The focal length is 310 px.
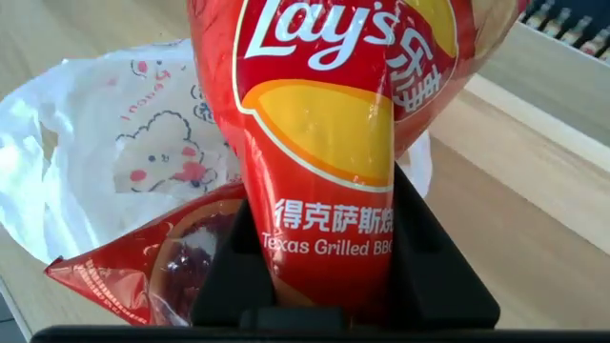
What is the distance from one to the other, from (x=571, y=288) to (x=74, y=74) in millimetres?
568

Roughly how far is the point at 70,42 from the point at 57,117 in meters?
0.377

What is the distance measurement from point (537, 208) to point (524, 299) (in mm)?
143

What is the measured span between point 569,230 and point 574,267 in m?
0.055

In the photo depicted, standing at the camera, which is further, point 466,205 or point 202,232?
point 466,205

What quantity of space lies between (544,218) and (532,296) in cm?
12.3

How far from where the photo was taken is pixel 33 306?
27.7 centimetres

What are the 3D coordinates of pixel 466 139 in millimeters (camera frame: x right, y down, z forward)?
(226, -43, 428)

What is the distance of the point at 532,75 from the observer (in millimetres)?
288

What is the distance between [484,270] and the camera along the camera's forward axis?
0.371 meters

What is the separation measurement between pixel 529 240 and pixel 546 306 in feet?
0.268

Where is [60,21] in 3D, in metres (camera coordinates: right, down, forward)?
(-0.399, -0.247, 0.510)

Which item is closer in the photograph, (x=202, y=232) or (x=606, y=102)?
(x=202, y=232)

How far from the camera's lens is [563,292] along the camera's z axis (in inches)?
14.71

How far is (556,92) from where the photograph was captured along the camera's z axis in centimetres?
27.7

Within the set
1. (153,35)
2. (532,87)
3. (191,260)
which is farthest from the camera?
(153,35)

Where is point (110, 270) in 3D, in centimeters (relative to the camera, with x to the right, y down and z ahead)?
(-5.5, 2.8, 8.8)

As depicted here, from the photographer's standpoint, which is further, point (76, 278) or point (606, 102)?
point (606, 102)

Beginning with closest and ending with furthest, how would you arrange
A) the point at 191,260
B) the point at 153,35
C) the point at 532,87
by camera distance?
the point at 191,260 → the point at 532,87 → the point at 153,35

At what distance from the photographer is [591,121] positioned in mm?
260

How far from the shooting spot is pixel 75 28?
19.93 inches

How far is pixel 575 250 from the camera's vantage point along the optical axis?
1.338ft

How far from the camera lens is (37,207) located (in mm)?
180
